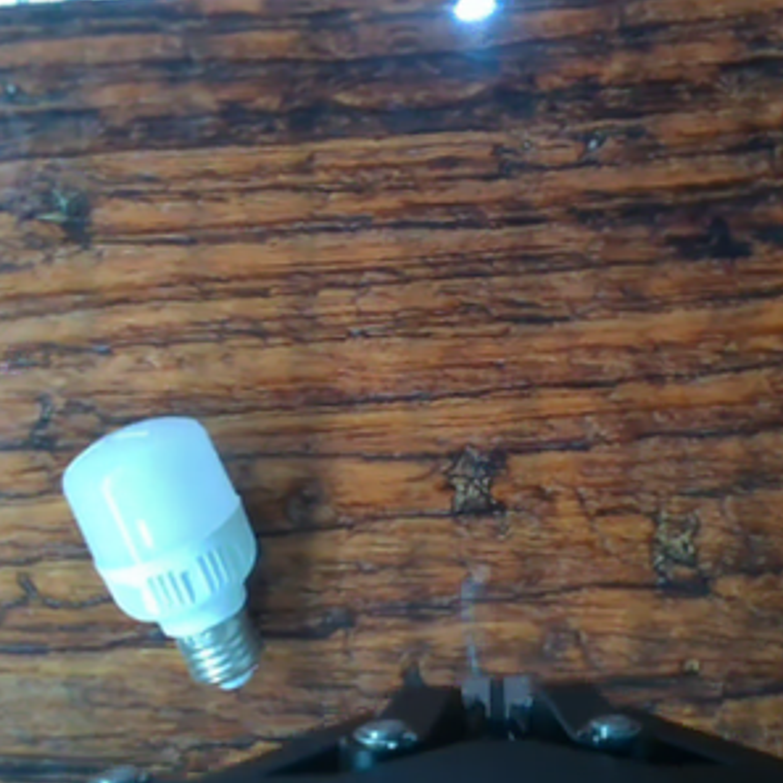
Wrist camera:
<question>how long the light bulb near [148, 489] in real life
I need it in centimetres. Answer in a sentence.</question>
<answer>In the real world, the longest dimension of the light bulb near [148, 489] is about 9.6 cm.</answer>
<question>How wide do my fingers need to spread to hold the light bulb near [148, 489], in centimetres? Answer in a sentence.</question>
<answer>Width-wise, the light bulb near [148, 489] comes in at 4.7 cm.</answer>
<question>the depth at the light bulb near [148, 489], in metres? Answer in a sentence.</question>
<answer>From the viewpoint of this photo, the light bulb near [148, 489] is 0.380 m away.</answer>
